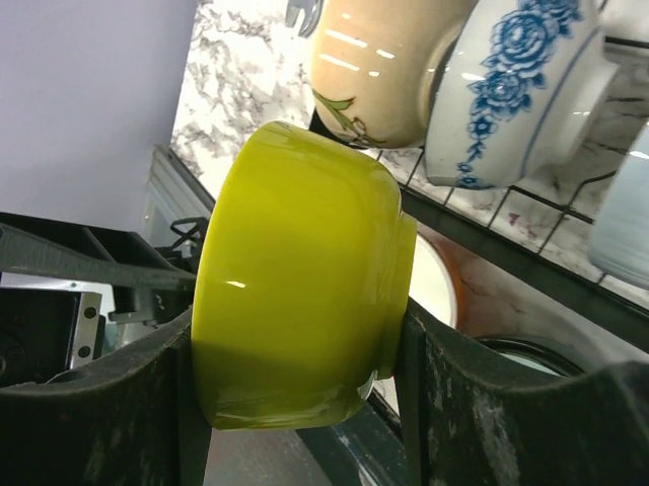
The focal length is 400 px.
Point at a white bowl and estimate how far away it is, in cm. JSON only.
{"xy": [528, 75], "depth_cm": 16.1}
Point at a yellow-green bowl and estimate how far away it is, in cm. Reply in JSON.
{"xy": [300, 301], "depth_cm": 9.8}
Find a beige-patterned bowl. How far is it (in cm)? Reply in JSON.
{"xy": [379, 50], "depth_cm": 20.5}
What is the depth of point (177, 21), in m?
0.581
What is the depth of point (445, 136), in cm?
18.3
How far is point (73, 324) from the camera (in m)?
0.197
